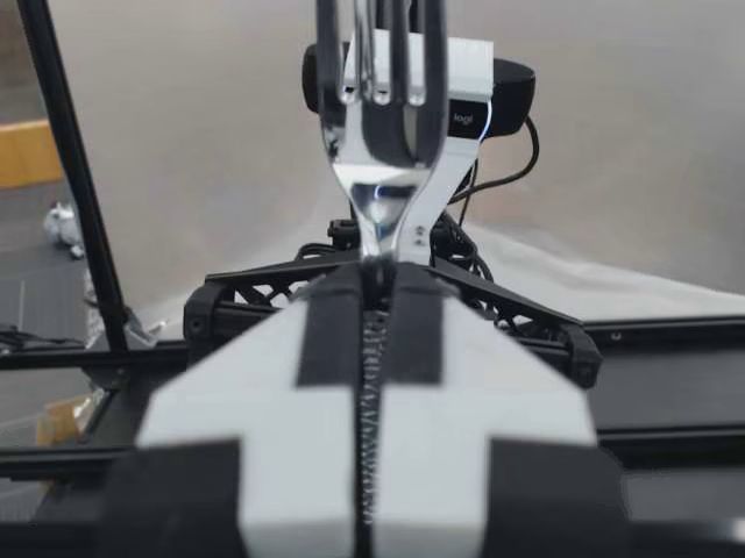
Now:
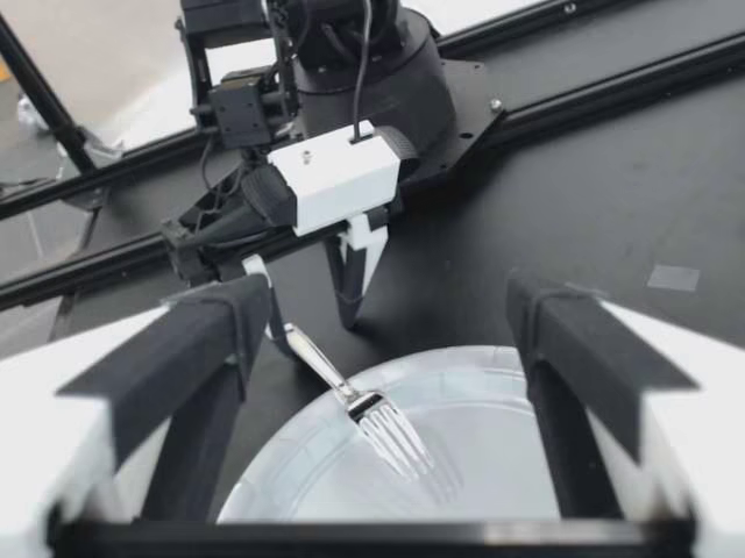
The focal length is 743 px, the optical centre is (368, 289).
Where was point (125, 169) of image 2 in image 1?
[155, 357]
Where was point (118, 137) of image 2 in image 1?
[155, 322]
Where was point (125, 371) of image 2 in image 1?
on the gripper
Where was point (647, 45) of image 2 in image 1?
[685, 402]
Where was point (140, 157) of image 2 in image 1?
[173, 351]
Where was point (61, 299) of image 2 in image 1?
[51, 483]
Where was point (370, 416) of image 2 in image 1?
out of view
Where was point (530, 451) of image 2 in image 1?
out of view
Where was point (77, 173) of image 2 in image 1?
[107, 349]
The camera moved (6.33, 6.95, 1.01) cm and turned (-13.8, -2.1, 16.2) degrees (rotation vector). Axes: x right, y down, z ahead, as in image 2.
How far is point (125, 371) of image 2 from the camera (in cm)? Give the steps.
Match in image 1: it moves with the camera, so can't triangulate
Estimated depth ≈ 7.6 cm
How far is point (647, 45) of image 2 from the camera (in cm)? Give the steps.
Match in image 1: (685, 402)
Lens distortion: small
Without the rotation = (685, 402) rotated by (13.8, 2.1, -16.2) degrees = (714, 126)
Shift in y = 126 - 45 = 81 px
Pixels from centre = 126 - 289 = -163 px
Depth = (focal length * move down - pixels from centre * move ahead) / shift = (743 * 6.95 - (-163) * 1.01) / 81 = (5163.85 - (-164.63)) / 81 = 5328.48 / 81 = 65.8 cm
